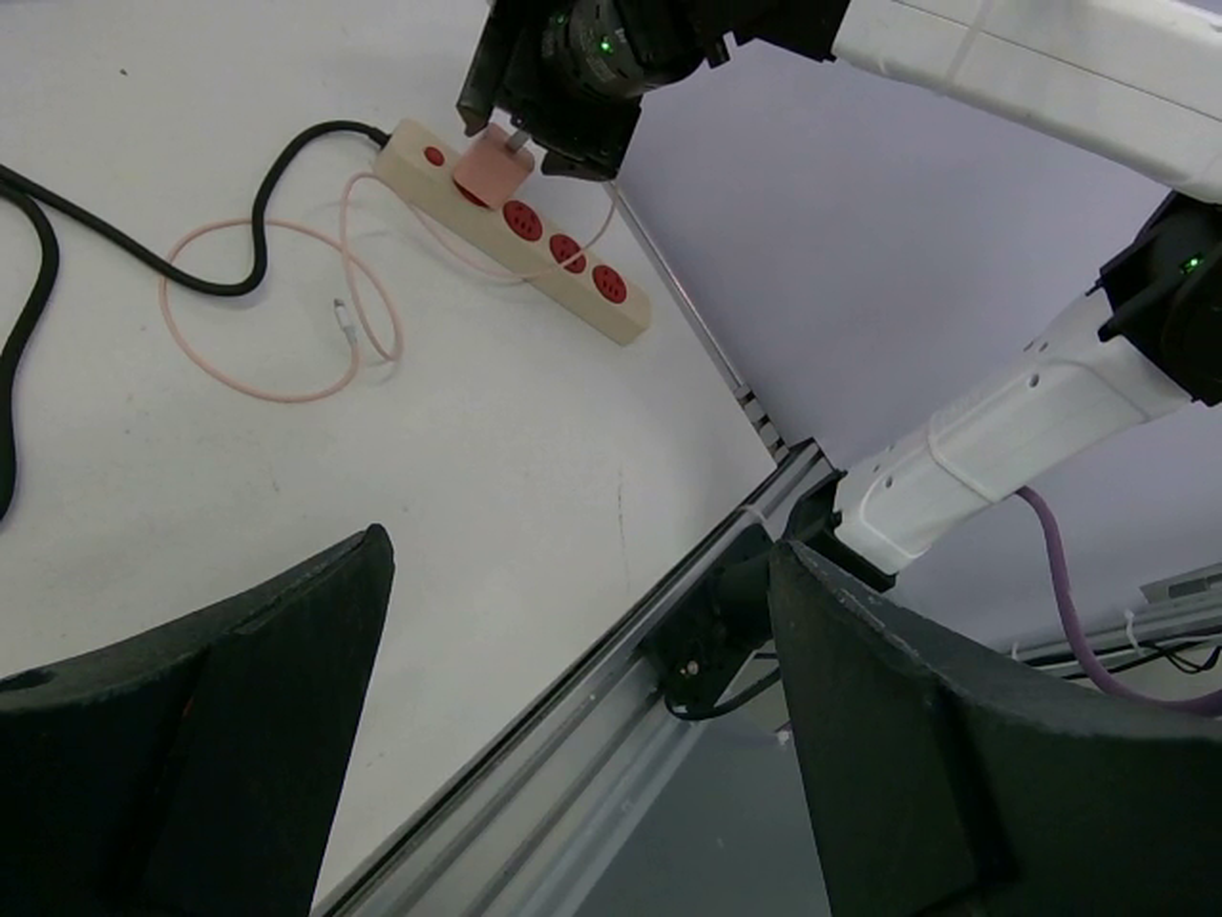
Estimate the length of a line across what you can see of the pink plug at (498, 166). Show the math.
Real size ≈ 4.4 cm
Edges: (471, 144), (520, 184)
Size in pixels = √((520 − 471)² + (184 − 144)²) = 63 px
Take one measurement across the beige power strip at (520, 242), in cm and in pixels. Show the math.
Real size ≈ 24.2 cm
Edges: (387, 144), (641, 332)
Size in pixels = √((641 − 387)² + (332 − 144)²) = 316 px
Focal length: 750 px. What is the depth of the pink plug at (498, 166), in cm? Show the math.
Distance from the camera = focal length × real size ÷ size in pixels = 750 × 4.4 ÷ 63 = 52.4 cm
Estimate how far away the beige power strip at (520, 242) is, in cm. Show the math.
Distance from the camera = focal length × real size ÷ size in pixels = 750 × 24.2 ÷ 316 = 57.4 cm
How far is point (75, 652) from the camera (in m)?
0.306
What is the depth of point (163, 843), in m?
0.074
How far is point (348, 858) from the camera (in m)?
0.342
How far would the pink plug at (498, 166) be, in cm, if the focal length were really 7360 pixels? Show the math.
Distance from the camera = focal length × real size ÷ size in pixels = 7360 × 4.4 ÷ 63 = 514.0 cm
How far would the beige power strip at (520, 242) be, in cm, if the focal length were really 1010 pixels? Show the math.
Distance from the camera = focal length × real size ÷ size in pixels = 1010 × 24.2 ÷ 316 = 77.3 cm
